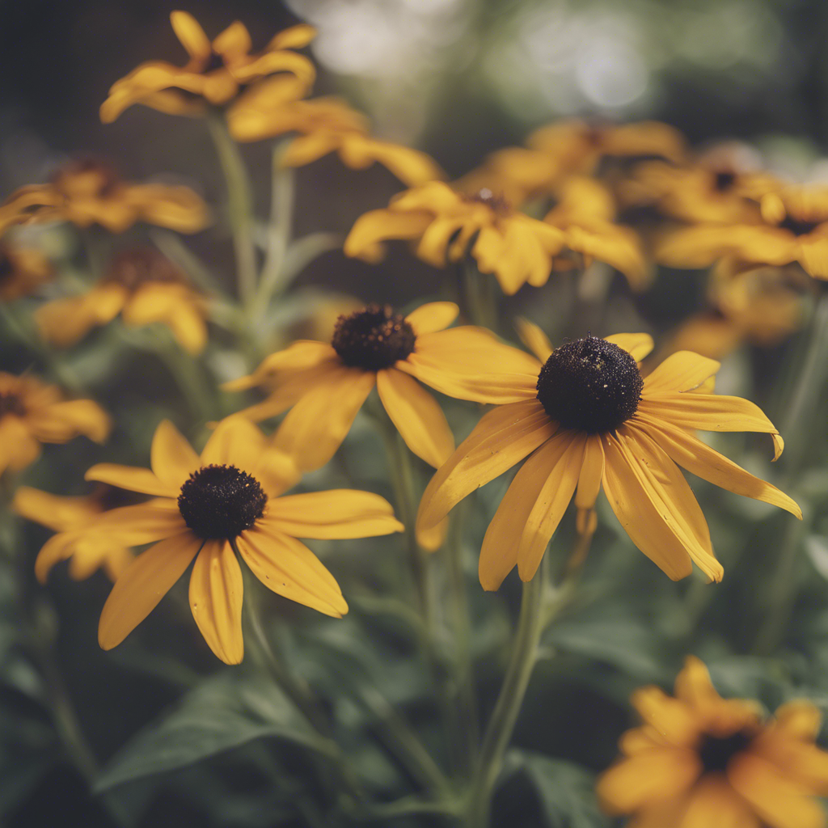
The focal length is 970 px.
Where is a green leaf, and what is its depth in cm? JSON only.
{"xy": [213, 728], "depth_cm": 19.1}
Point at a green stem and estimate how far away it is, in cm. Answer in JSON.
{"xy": [237, 208], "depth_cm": 24.3}
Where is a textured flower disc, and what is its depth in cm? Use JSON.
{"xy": [589, 385], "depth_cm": 16.2}
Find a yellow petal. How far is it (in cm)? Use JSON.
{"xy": [716, 466], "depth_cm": 16.1}
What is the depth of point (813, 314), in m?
0.223
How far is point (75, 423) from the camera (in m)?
0.218
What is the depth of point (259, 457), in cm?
19.2
